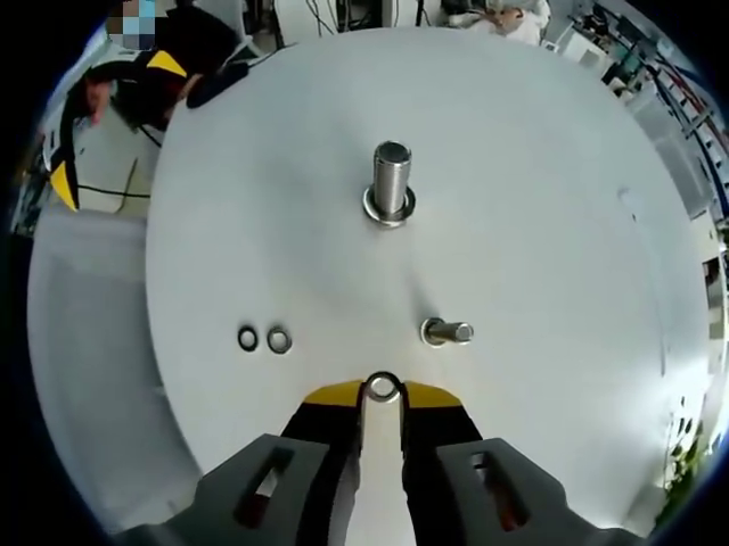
Of the small bolt at (445,332) and the point at (419,287), the more distant from the viewpoint is the point at (419,287).
The large bolt at (391,183) has a depth from the camera of 12.1 cm.
In this image, the depth of the table at (548,171) is roughly 18.2 cm.
The range from the camera to the point at (415,94) is 20.3 cm.
In this image, the depth of the point at (209,387) is roughly 14.6 cm.
Between the point at (267,396) and the point at (278,107), the nearer to the camera turns out to be the point at (267,396).
The range from the camera to the point at (512,133) is 19.2 cm.
Along the camera's viewing axis, the point at (211,344) is 15.4 cm out.
